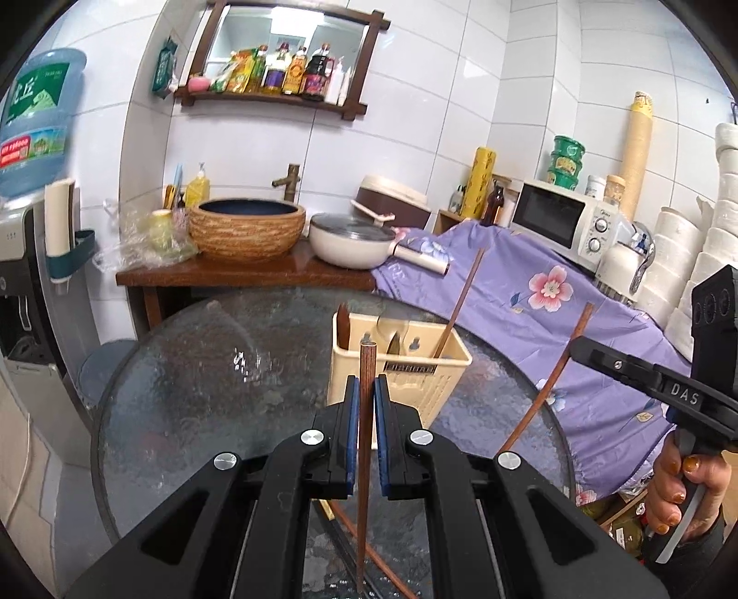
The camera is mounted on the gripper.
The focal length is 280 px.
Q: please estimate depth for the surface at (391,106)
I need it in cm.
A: I'd estimate 100.5cm.
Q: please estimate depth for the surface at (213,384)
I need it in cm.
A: I'd estimate 36.9cm.
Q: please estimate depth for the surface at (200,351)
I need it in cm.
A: I'd estimate 42.1cm.
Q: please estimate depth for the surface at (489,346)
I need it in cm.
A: I'd estimate 63.6cm.
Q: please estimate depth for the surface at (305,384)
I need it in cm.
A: I'd estimate 41.9cm.
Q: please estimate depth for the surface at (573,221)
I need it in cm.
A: I'd estimate 77.6cm.
